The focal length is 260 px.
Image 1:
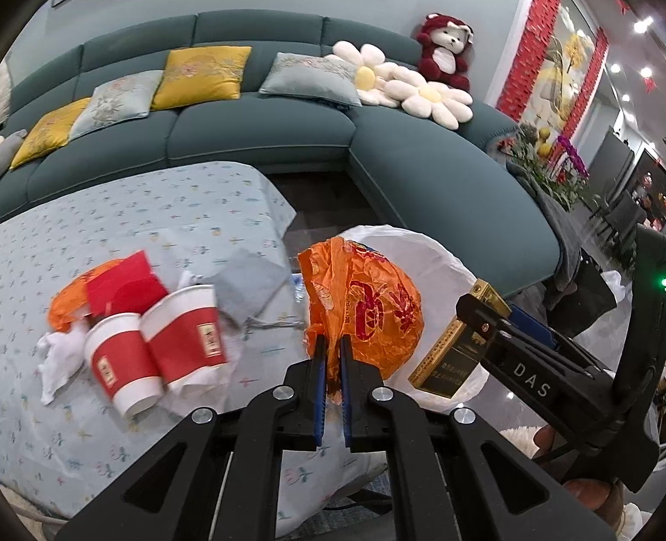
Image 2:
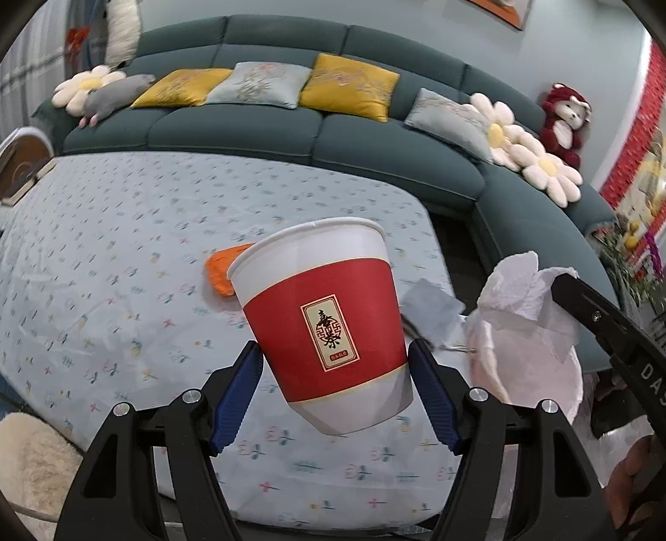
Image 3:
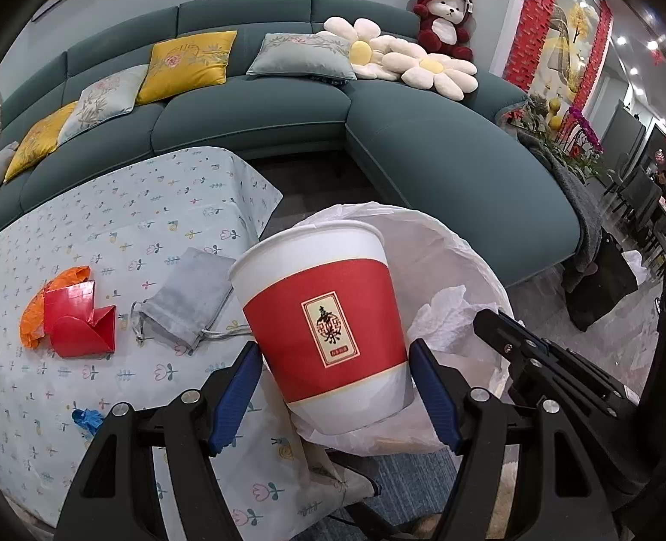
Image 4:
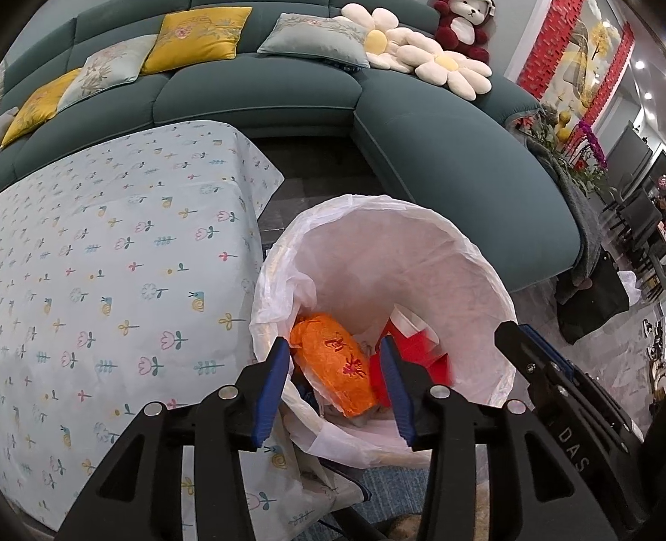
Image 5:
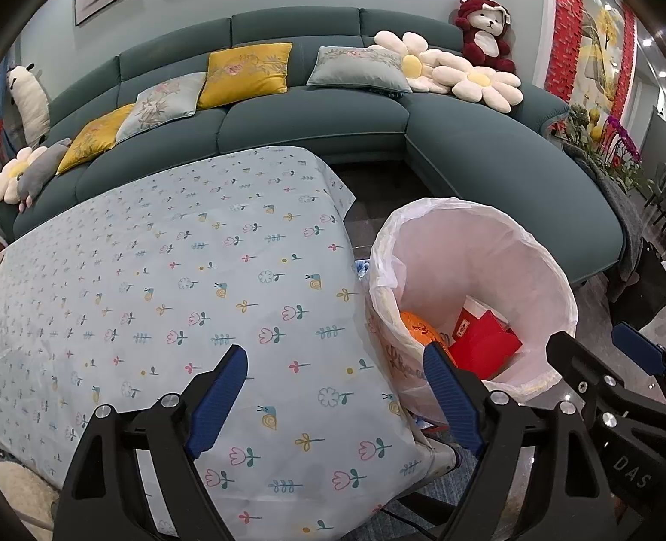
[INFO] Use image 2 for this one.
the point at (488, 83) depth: 108 cm.
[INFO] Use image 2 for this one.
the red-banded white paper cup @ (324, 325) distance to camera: 10 cm.
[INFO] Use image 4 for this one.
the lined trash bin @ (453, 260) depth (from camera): 28 cm.
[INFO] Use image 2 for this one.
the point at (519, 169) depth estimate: 111 cm.
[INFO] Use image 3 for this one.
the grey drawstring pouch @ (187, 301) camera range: 22 cm.
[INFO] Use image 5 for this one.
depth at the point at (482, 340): 30 cm.
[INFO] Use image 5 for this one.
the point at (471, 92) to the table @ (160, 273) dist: 138 cm.
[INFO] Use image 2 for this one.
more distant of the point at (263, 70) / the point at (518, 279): The point at (263, 70).
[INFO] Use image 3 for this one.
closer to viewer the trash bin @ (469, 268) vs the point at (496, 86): The trash bin @ (469, 268).
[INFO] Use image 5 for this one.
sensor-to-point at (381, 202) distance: 107 cm.
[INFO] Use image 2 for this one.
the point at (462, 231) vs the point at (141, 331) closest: The point at (141, 331).
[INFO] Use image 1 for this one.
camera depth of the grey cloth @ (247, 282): 29 cm.
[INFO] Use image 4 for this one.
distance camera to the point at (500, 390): 17 cm.
